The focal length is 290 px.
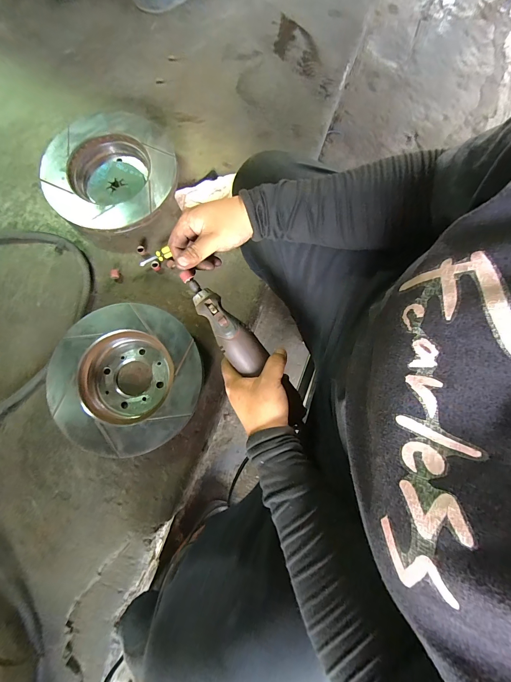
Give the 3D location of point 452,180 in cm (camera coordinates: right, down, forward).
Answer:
(17.5, -14.2, 26.0)

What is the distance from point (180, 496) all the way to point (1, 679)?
376mm

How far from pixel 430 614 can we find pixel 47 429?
0.592 meters

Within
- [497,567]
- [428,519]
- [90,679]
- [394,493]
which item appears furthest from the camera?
[90,679]

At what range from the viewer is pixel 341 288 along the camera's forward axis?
0.373 meters

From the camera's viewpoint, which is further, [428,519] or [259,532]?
[259,532]

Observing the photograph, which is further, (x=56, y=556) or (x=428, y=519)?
(x=56, y=556)

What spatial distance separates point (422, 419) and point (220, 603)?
0.259 m

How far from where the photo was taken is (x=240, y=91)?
65.9 centimetres

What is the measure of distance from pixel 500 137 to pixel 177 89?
702 mm

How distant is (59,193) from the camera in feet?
1.835

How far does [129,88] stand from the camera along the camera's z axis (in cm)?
66.7

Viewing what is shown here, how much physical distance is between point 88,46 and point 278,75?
1.449 feet

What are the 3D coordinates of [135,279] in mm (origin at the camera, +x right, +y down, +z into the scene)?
(-238, -122, 579)

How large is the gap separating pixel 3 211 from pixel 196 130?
0.440 metres

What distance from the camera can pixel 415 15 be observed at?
41.01 inches

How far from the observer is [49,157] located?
0.570m

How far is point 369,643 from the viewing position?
212mm

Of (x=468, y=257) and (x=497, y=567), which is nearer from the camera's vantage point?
(x=497, y=567)

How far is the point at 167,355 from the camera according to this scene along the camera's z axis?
1.677 feet

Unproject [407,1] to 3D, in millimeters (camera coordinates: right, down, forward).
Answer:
(545, -1214, 1046)

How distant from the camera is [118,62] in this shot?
67.1 centimetres

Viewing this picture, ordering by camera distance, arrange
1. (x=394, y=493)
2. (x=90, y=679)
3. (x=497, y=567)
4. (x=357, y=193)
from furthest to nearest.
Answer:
(x=90, y=679) → (x=357, y=193) → (x=394, y=493) → (x=497, y=567)
